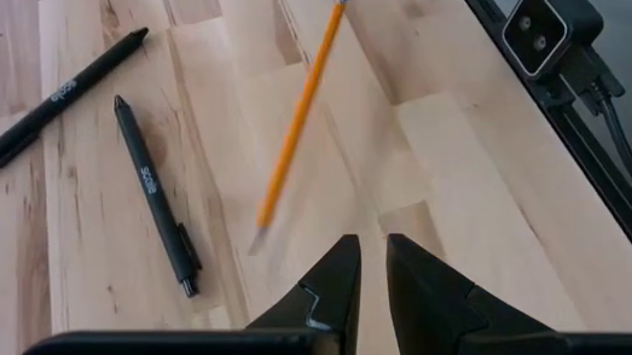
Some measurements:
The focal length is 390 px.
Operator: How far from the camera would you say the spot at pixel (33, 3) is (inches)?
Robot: About 12.5 in.
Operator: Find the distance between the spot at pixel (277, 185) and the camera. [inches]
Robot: About 9.4 in.
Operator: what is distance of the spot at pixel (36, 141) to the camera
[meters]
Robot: About 0.262 m.
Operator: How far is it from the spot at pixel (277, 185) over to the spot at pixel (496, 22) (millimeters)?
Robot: About 206 mm.
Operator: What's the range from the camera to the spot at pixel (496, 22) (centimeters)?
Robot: About 28.8 cm.
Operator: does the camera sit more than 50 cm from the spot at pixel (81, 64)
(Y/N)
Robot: N.
